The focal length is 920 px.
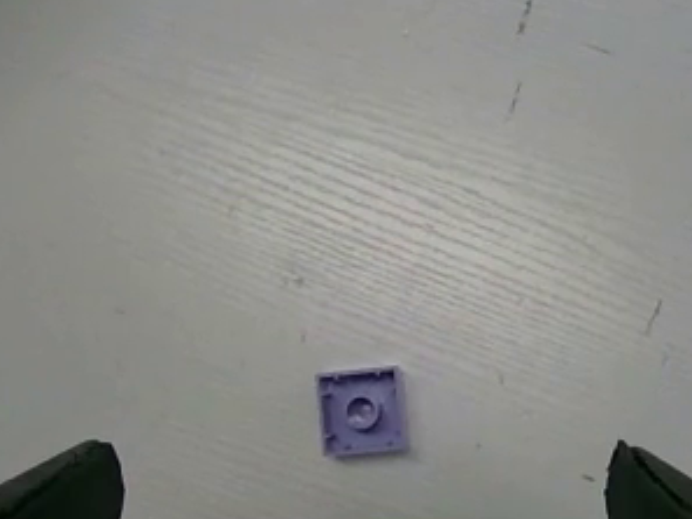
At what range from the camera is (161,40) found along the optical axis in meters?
0.399

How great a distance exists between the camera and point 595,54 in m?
0.375

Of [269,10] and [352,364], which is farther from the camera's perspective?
[269,10]

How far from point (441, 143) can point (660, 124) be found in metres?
0.088

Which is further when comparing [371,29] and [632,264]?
[371,29]

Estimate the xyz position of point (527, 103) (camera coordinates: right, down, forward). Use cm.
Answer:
(7.4, -6.3, 37.5)

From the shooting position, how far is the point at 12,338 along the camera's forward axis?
0.389 meters

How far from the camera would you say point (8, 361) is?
0.388 m

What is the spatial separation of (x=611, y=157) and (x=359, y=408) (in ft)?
0.468

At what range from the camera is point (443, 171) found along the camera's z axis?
37.6cm

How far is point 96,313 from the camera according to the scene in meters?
0.386

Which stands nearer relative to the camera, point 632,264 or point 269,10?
point 632,264

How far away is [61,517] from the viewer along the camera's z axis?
0.123 m

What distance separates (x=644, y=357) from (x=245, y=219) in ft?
0.560

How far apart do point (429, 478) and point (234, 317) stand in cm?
10.3

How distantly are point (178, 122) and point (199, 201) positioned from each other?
3.5cm

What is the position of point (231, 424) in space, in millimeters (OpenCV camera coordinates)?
(-46, 68, 372)

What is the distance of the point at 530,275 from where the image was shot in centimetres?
36.5

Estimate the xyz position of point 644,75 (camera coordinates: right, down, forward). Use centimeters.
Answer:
(12.1, -7.4, 37.1)

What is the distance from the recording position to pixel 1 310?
39.1 cm

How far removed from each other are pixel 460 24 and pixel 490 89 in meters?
0.030
